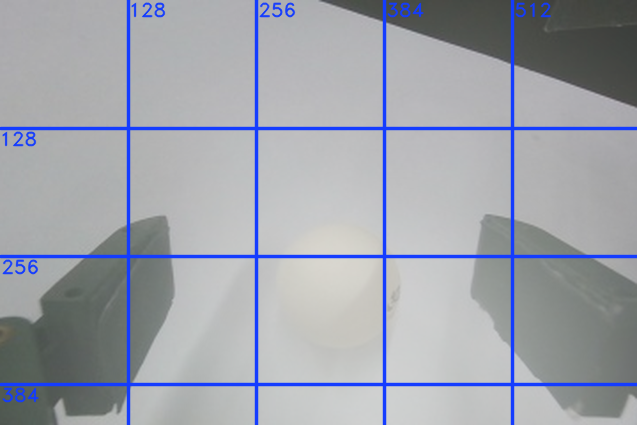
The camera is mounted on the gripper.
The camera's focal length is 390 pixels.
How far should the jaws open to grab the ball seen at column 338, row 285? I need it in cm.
3.7 cm.
